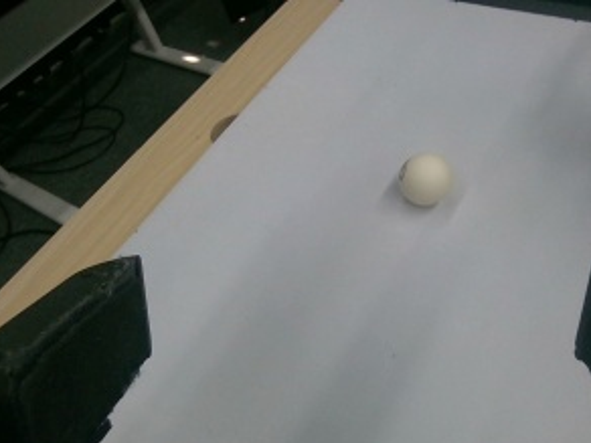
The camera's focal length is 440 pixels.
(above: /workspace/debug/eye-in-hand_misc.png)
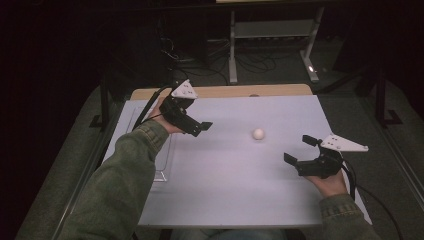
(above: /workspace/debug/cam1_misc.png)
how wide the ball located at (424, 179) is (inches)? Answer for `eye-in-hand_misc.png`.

1.7 in.

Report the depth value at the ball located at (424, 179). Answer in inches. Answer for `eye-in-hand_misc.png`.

12.7 in.

